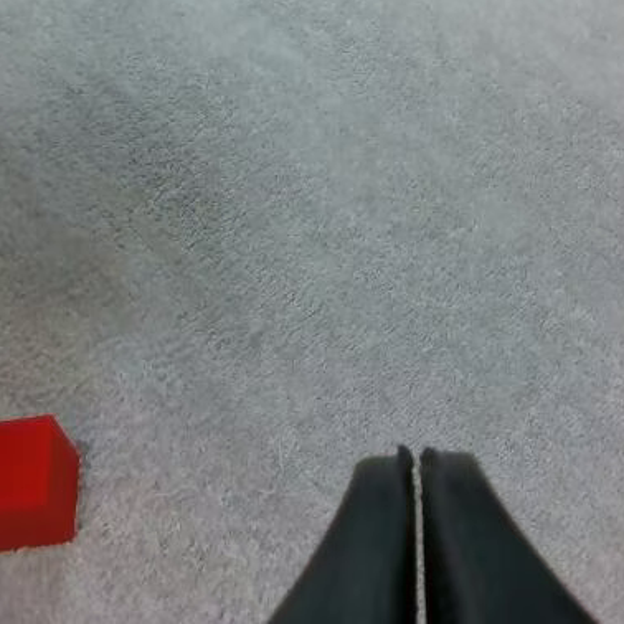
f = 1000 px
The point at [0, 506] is 3.8 centimetres above the work surface.
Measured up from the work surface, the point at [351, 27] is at 0.0 centimetres.
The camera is 39.8 centimetres above the work surface.
